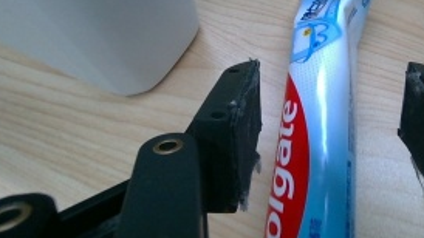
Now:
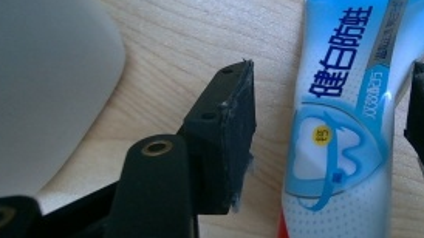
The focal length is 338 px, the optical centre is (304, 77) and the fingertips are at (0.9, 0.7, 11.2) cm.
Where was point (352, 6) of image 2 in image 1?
out of view
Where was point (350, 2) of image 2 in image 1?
out of view
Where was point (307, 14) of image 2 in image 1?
[300, 4]
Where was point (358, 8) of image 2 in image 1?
out of view
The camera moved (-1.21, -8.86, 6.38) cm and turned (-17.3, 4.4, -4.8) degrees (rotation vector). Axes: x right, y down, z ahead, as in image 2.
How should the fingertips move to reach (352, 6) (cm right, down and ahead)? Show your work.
Same point in image 1: out of view, so can't triangulate
Estimated depth ≈ 11.9 cm
Right of the camera = (x - centre x) · depth / focal length = (352 - 304) · 11.9 / 338 = 1.7 cm
Down from the camera = (y - centre y) · depth / focal length = (6 - 77) · 11.9 / 338 = -2.5 cm
From the fingertips = (right, down, depth) - fingertips = (1.7, -2.5, 11.9) - (0.9, 0.7, 11.2) = (0.8, -3.2, 0.7) cm
Would closing now pinch that exact spot? no
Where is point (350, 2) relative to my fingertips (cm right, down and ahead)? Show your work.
Same point in image 1: out of view, so can't triangulate
Estimated depth ≈ 12.1 cm
Right of the camera = (x - centre x) · depth / focal length = (350 - 304) · 12.1 / 338 = 1.6 cm
Down from the camera = (y - centre y) · depth / focal length = (2 - 77) · 12.1 / 338 = -2.7 cm
From the fingertips = (right, down, depth) - fingertips = (1.6, -2.7, 12.1) - (0.9, 0.7, 11.2) = (0.7, -3.4, 0.9) cm
Would closing now pinch that exact spot? no
